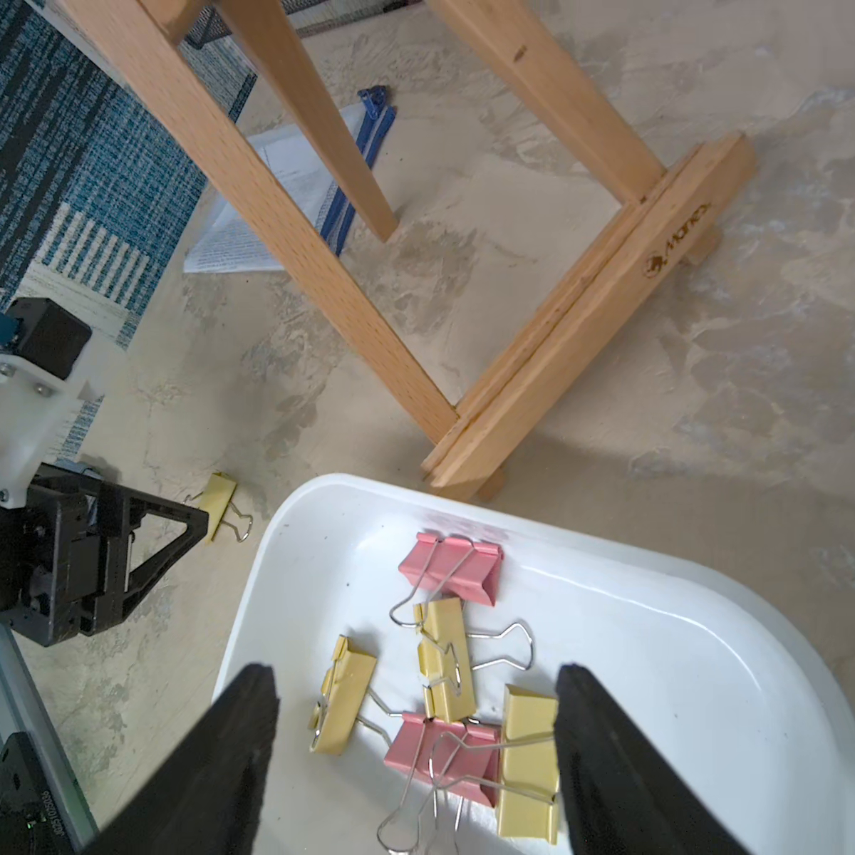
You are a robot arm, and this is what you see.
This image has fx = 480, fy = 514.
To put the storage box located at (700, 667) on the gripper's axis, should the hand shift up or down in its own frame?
Move the gripper down.
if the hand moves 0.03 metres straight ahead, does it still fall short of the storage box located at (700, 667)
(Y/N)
Y.
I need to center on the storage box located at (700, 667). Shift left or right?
Right, I think.
